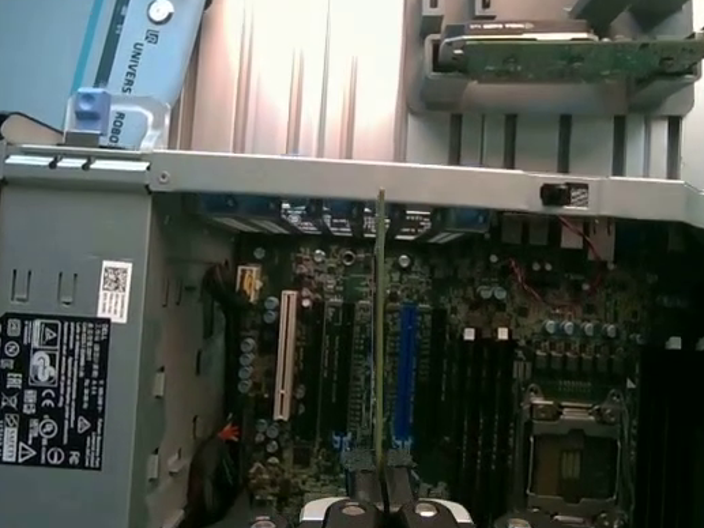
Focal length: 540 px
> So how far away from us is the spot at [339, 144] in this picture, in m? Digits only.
0.391
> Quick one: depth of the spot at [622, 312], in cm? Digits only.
36.5
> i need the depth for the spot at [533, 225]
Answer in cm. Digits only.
35.1
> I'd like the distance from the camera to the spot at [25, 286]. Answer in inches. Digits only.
8.9
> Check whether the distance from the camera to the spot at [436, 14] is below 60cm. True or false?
True
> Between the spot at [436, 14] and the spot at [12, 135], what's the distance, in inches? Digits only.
10.6
